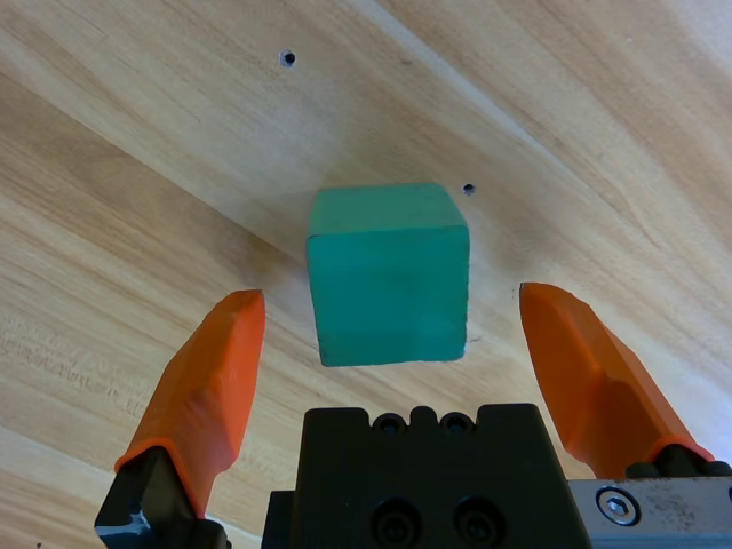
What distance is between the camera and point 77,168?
142mm

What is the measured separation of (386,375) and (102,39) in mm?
145

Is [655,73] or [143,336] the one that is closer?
[655,73]

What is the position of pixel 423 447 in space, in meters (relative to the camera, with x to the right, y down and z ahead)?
(0.010, 0.028, 0.074)

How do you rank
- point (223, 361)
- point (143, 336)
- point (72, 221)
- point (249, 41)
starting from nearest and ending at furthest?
point (223, 361)
point (249, 41)
point (72, 221)
point (143, 336)

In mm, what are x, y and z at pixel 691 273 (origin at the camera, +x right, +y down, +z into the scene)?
(117, -1, 159)

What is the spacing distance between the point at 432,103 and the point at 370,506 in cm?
11.1

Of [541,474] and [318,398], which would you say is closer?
[541,474]

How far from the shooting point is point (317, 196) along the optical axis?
140 millimetres

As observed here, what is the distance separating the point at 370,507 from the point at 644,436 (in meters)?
0.058

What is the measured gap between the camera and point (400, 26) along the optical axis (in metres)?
0.125

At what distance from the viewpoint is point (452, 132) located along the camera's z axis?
0.451 feet

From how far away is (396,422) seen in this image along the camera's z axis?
0.274 ft

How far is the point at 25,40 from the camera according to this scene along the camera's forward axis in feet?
0.412

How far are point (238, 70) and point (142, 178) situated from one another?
0.047 m

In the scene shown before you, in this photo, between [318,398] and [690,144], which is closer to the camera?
[690,144]

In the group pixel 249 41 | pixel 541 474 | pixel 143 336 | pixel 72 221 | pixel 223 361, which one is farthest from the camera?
pixel 143 336

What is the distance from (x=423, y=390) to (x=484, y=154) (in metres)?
0.095

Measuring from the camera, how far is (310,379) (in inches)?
7.06

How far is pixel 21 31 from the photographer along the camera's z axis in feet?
0.408

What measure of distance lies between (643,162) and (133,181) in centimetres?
16.3

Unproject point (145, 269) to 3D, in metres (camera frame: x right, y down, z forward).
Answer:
(-0.077, -0.003, 0.157)

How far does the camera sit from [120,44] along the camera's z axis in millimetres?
126
